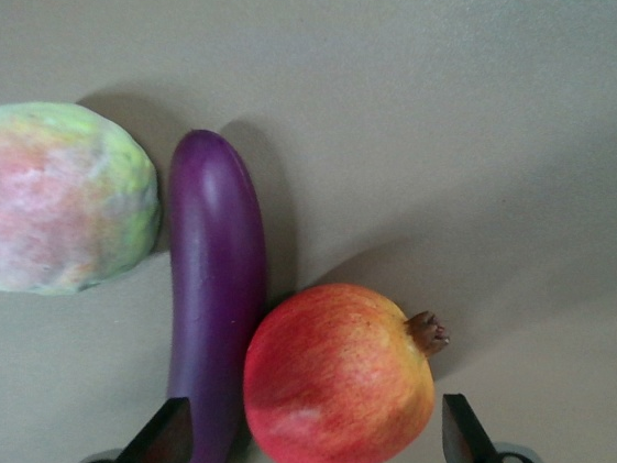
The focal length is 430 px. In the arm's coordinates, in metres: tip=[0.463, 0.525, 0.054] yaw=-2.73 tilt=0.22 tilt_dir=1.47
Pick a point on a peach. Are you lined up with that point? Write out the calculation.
Peach: pixel (69, 198)
Going straight down, the gripper lands at: (317, 404)
Offset right in the image ≈ -0.078 m
Offset up in the image ≈ 0.082 m
Image right, in the arm's axes = (cos(yaw), sin(yaw)) = (cos(-2.73), sin(-2.73)) = (-0.916, -0.400)
Image up, in the arm's axes = (-sin(yaw), cos(yaw)) = (0.400, -0.916)
Move = offset right × image right + offset up × image up = -0.078 × (-0.916, -0.400) + 0.082 × (0.400, -0.916) = (0.104, -0.044) m
Goal = tip + move = (0.463, 0.525) + (0.104, -0.044) = (0.567, 0.481) m
Distance to move = √(0.104² + (-0.044)²) = 0.113 m
Lined up (within 0.02 m)? 0.113 ≥ 0.02, so no
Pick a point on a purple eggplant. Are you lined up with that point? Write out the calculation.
Purple eggplant: pixel (217, 291)
Going straight down, the gripper lands at: (317, 404)
Offset right in the image ≈ -0.038 m
Offset up in the image ≈ 0.043 m
Image right, in the arm's axes = (cos(yaw), sin(yaw)) = (cos(-2.73), sin(-2.73)) = (-0.916, -0.400)
Image up, in the arm's axes = (-sin(yaw), cos(yaw)) = (0.400, -0.916)
Move = offset right × image right + offset up × image up = -0.038 × (-0.916, -0.400) + 0.043 × (0.400, -0.916) = (0.052, -0.024) m
Goal = tip + move = (0.463, 0.525) + (0.052, -0.024) = (0.515, 0.501) m
Distance to move = √(0.052² + (-0.024)²) = 0.057 m
Lined up (within 0.02 m)? 0.057 ≥ 0.02, so no
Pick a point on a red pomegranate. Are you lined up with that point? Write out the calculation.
Red pomegranate: pixel (337, 378)
Going straight down, the gripper lands at: (317, 404)
Offset right in the image ≈ 0.010 m
Offset up in the image ≈ 0.021 m
Image right, in the arm's axes = (cos(yaw), sin(yaw)) = (cos(-2.73), sin(-2.73)) = (-0.916, -0.400)
Image up, in the arm's axes = (-sin(yaw), cos(yaw)) = (0.400, -0.916)
Move = offset right × image right + offset up × image up = 0.010 × (-0.916, -0.400) + 0.021 × (0.400, -0.916) = (-0.001, -0.023) m
Goal = tip + move = (0.463, 0.525) + (-0.001, -0.023) = (0.462, 0.502) m
Distance to move = √((-0.001)² + (-0.023)²) = 0.023 m
Lined up (within 0.02 m)? 0.023 ≥ 0.02, so no
